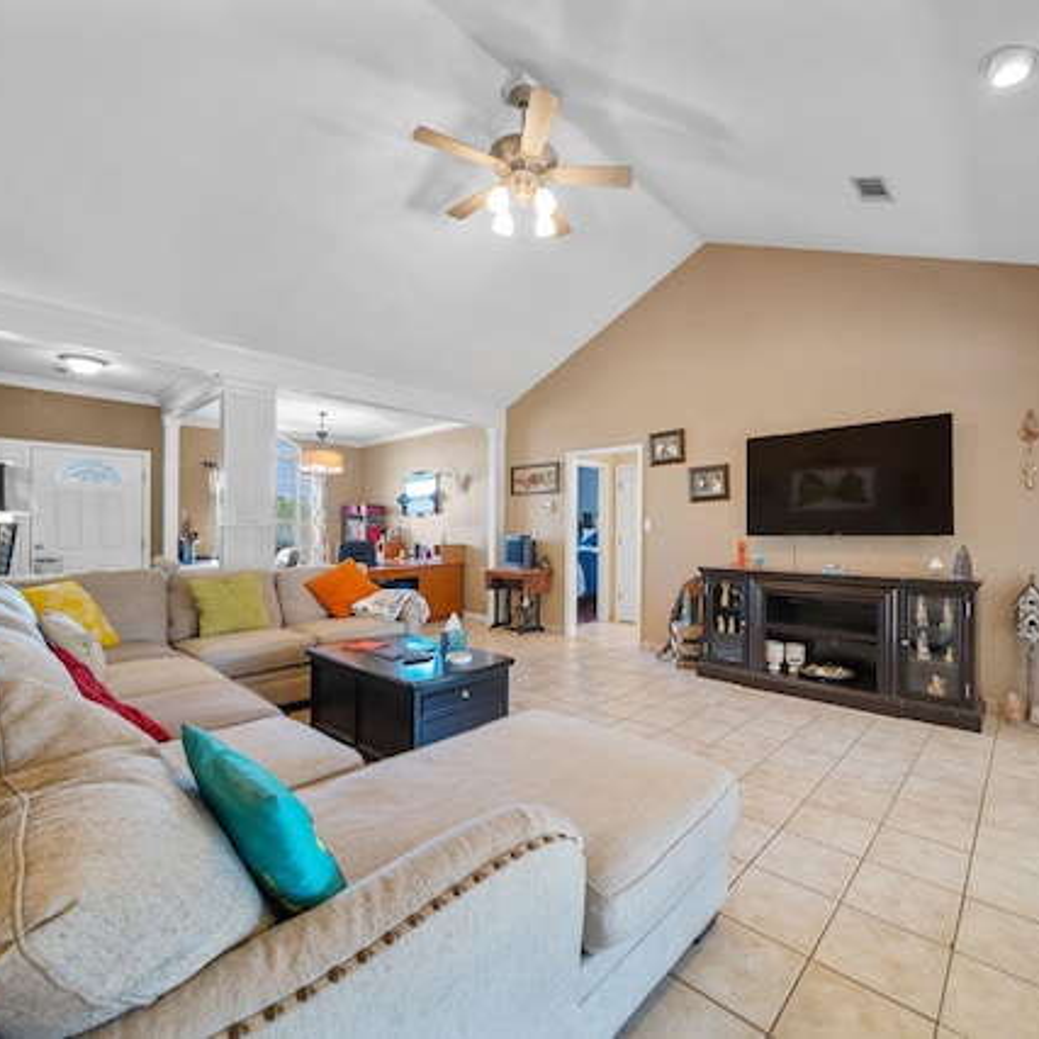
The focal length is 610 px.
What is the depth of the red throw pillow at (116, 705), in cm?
181.9
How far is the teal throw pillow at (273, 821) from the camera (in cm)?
83.6
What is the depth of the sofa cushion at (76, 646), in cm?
230.9
